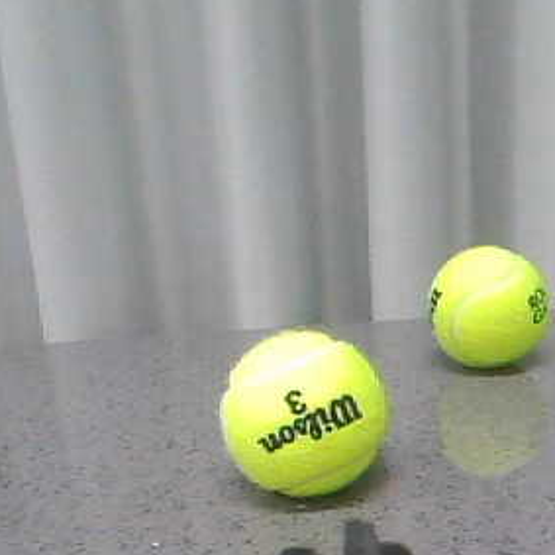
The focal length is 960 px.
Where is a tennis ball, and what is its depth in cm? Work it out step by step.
Position in the image: (304, 408)
Opposite edges: (280, 491), (328, 335)
Size in the image = √((328 − 280)² + (491 − 335)²) = 163 px
Physical size ≈ 6.5 cm
Depth = focal length × physical size / size in the image = 960 × 6.5 / 163 = 38.3 cm
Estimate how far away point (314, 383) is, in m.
0.37
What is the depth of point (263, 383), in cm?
37.1
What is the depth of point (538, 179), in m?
0.65
